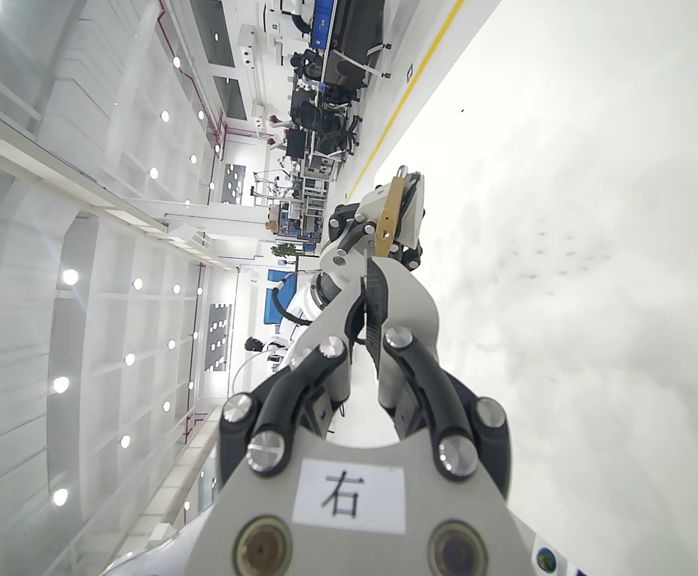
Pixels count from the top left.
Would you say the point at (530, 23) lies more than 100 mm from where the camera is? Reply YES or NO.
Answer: YES.
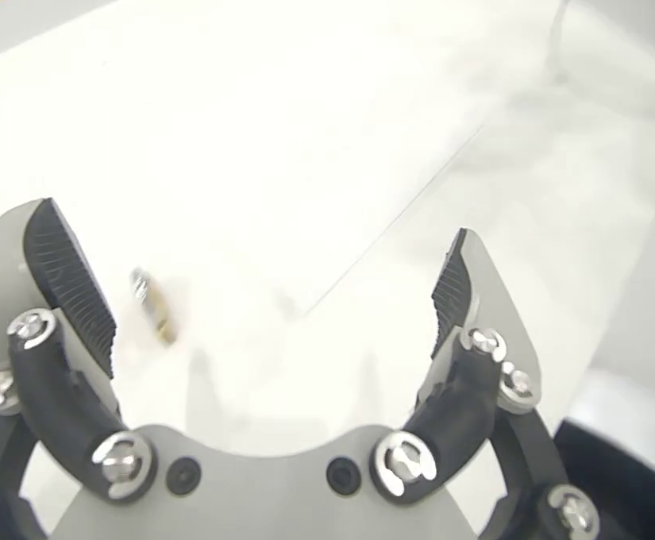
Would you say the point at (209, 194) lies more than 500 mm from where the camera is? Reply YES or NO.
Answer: NO.
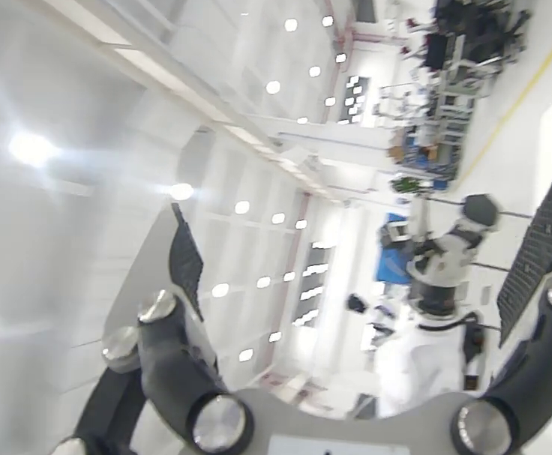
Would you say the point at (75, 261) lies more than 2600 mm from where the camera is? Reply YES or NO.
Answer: YES.
